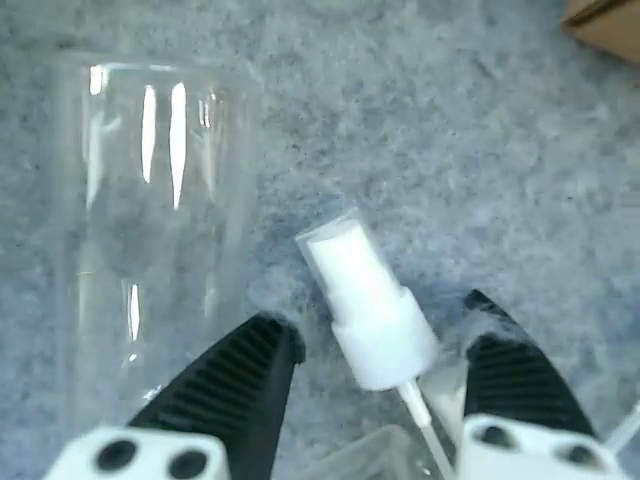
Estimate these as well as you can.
The depth of the surface at [43, 139] is 12.0 cm.
The surface at [420, 289] and the surface at [145, 463] sit about 7.4 cm from each other.
The z-distance from the camera to the surface at [420, 289] is 11.7 cm.
